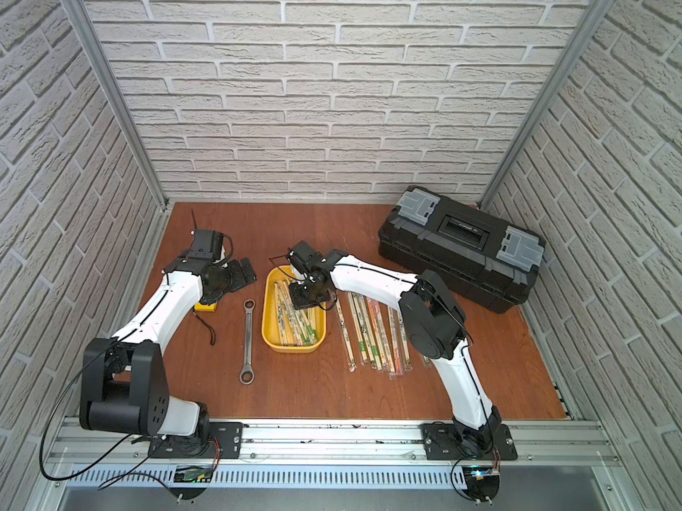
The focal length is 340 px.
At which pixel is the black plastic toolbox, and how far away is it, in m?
(495, 263), 0.860 m
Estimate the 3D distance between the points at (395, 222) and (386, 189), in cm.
31.4
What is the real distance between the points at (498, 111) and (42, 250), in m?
1.222
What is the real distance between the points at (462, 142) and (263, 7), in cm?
71.1
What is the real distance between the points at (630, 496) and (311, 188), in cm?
110.9
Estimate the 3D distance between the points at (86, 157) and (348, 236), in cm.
77.7
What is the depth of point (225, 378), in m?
0.847
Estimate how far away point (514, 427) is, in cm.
78.5
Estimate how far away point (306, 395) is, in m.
0.822
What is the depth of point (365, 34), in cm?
83.4
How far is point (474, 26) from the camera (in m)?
0.821
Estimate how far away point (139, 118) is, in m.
1.011
